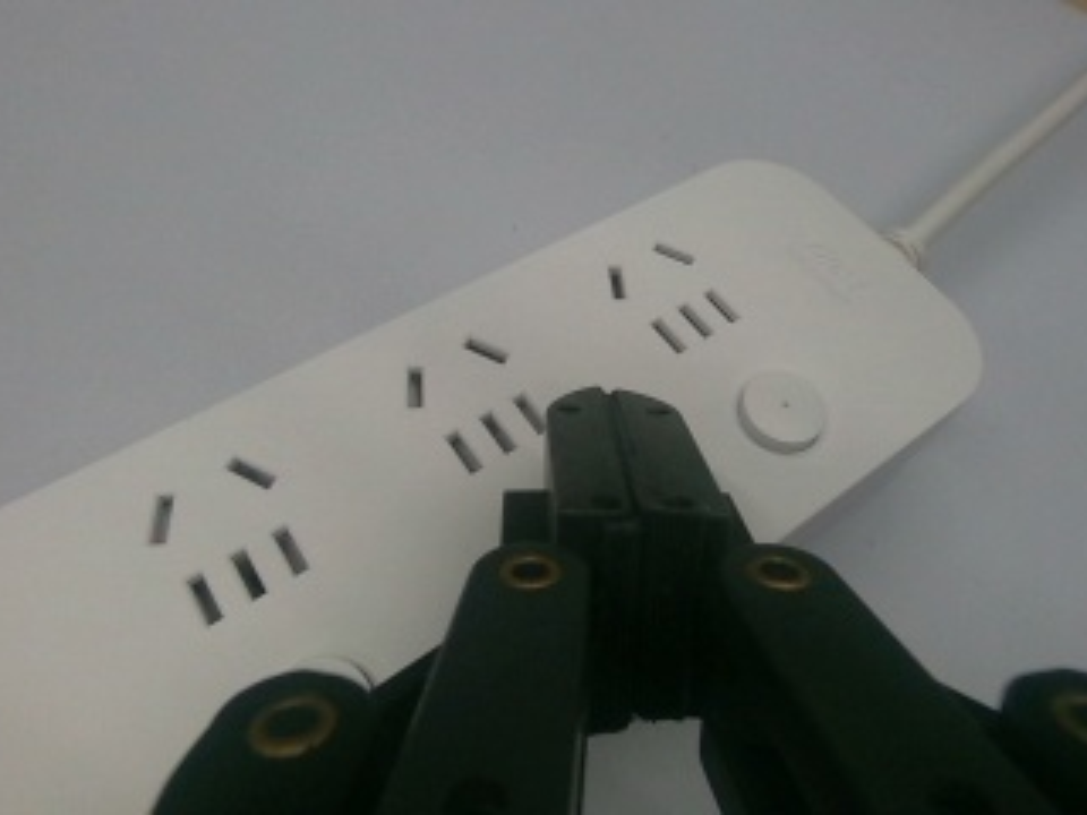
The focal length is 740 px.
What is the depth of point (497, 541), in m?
0.099
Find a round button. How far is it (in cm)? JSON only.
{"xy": [782, 409], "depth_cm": 12.1}
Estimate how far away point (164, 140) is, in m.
0.187
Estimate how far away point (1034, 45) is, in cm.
23.3
